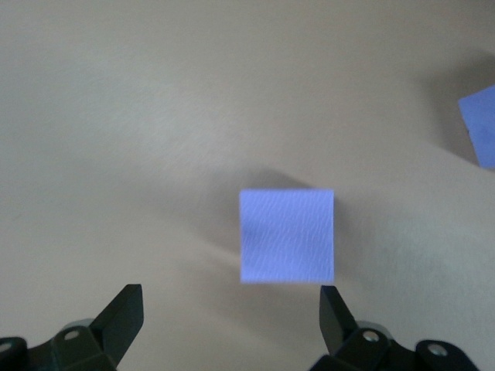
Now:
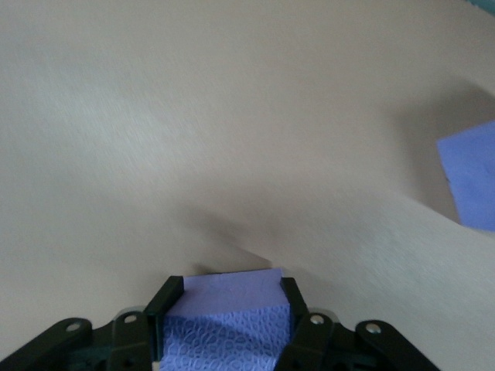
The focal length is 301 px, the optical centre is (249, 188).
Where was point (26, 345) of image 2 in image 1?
on the gripper
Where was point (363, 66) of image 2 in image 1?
[396, 44]
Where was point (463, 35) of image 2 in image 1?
[480, 14]
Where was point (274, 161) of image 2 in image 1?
[327, 118]
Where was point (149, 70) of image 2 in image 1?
[234, 55]
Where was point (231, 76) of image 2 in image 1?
[294, 57]
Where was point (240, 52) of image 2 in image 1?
[300, 39]
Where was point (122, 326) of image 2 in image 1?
on the gripper
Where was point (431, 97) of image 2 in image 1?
[452, 65]
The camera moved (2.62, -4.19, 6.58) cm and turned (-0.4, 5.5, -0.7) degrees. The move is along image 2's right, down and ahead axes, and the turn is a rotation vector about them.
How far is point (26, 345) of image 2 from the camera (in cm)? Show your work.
In image 1: it moves with the camera, so can't triangulate
Estimated depth ≈ 9.7 cm
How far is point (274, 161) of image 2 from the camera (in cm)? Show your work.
In image 1: (327, 118)
Lens distortion: small
With the camera's turn undone = (327, 118) rotated by (0.4, -5.5, 0.7) degrees = (298, 118)
Shift in y = 118 - 161 = -43 px
Pixels from centre = 118 - 188 = -70 px
Depth = (focal length × move down - pixels from centre × move ahead) / shift = (301 × (-4.19) - (-70) × 6.58) / (-43) = (-1261.19 - (-460.6)) / (-43) = -800.59 / (-43) = 18.6 cm
